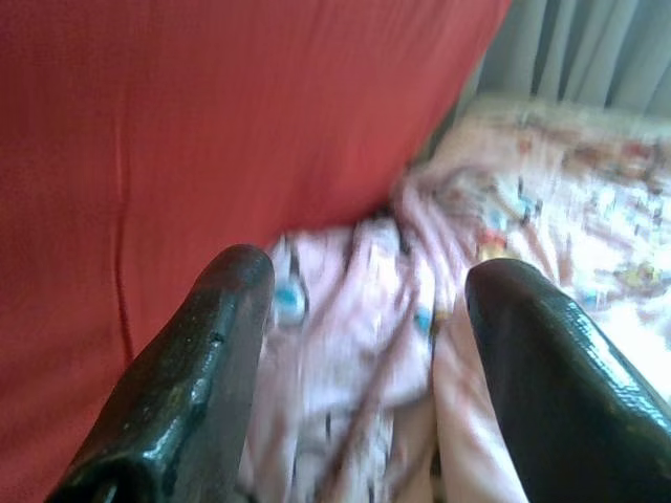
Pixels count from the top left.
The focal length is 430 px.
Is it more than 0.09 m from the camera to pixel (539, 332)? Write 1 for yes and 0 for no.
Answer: 0
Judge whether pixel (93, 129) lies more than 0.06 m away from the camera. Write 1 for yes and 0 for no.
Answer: 1
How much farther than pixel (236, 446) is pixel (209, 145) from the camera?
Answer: Roughly 0.118 m.
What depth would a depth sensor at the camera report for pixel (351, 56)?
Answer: It's about 0.271 m away.
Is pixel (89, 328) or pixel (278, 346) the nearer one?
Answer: Pixel (89, 328) is nearer.
